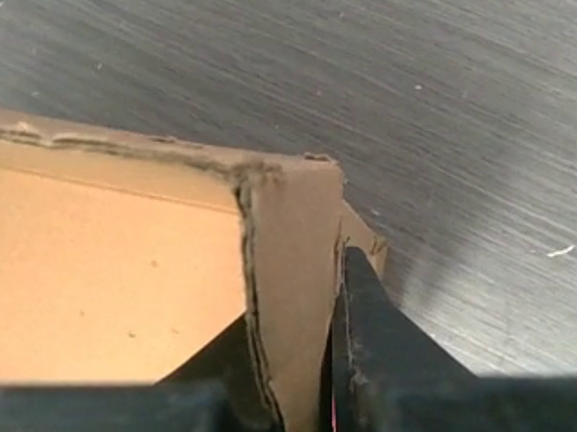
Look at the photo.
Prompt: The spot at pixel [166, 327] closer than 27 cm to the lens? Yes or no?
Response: no

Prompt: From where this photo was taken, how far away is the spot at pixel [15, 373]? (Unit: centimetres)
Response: 40.0 cm

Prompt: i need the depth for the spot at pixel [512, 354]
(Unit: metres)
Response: 0.331 m

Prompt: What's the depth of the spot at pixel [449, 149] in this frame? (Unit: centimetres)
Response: 33.6 cm

